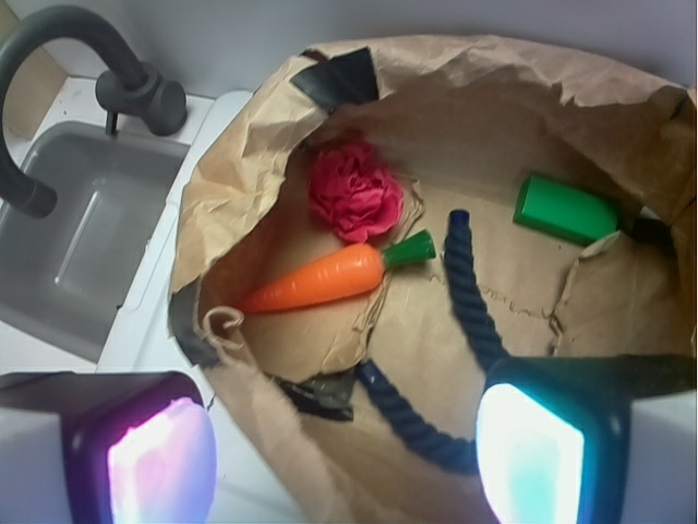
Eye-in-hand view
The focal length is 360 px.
Estimate, in the real 3D scene, the distance from the orange toy carrot located at (x=322, y=278) to the green block located at (x=567, y=211). Give it in mm.
=> 159 millimeters
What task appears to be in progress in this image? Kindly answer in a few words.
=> Reaching into a bag of objects
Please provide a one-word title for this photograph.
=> Assortment
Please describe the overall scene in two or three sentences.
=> An open brown paper bag holds an orange carrot, a crumpled red flower-like object, a green block and a dark blue rope. To the left of the bag is a grey sink with a dark faucet. Two gripper fingers with glowing tips, one pinkish-purple and one cyan, are visible at the bottom of the view.
